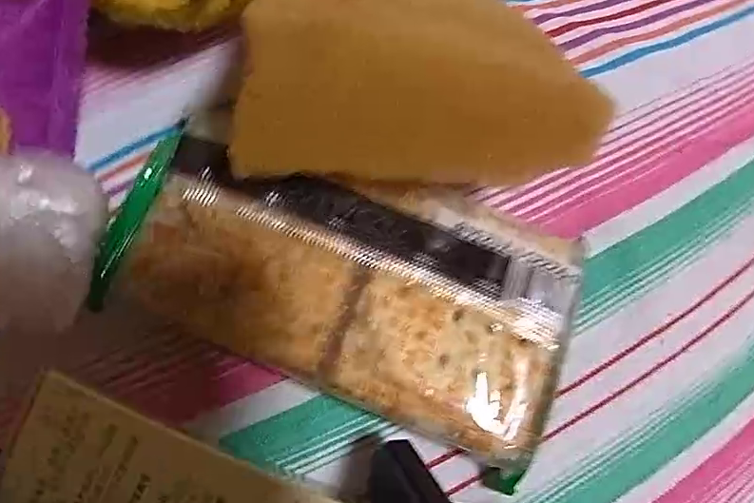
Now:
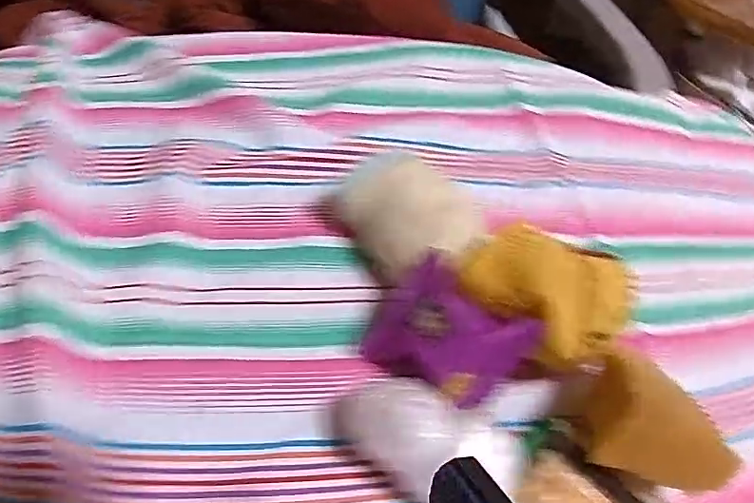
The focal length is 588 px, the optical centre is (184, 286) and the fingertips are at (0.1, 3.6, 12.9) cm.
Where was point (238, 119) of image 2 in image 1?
out of view
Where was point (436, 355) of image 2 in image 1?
out of view
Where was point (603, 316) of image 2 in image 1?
out of view
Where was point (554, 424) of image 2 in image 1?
[191, 125]
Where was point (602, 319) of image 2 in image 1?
out of view
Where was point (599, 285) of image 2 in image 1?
out of view
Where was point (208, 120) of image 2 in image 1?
out of view
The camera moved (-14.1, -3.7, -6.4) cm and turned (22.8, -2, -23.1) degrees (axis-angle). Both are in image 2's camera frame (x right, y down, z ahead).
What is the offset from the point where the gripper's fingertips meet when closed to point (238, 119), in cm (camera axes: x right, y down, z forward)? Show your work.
In image 1: out of view, so can't triangulate
Depth ≈ 33.4 cm
Right of the camera ≈ 3.1 cm
Down from the camera ≈ -9.8 cm
Offset = (right, down, depth) - fingertips = (3.1, -9.8, 33.4) - (0.1, 3.6, 12.9) = (3.0, -13.4, 20.5) cm
If I closed now, would that point be between the fingertips? no
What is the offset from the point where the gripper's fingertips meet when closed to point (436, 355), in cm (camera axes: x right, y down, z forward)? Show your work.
In image 1: out of view, so can't triangulate
Depth ≈ 21.1 cm
Right of the camera ≈ 9.7 cm
Down from the camera ≈ 2.7 cm
Offset = (right, down, depth) - fingertips = (9.7, 2.7, 21.1) - (0.1, 3.6, 12.9) = (9.6, -0.9, 8.2) cm
If I closed now, would that point be between the fingertips? no
